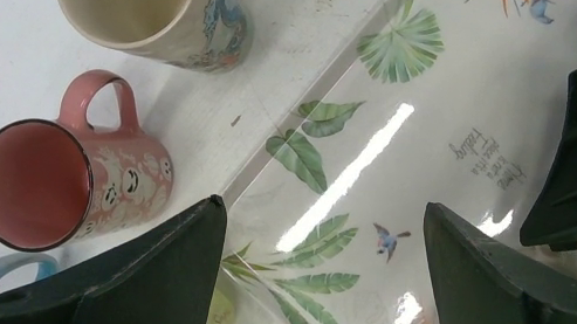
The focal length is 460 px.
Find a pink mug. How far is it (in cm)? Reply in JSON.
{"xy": [64, 179], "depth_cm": 37.6}
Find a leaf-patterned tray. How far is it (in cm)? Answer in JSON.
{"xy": [439, 107], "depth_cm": 37.7}
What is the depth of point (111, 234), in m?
0.414
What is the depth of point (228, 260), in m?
0.393
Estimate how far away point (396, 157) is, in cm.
38.1
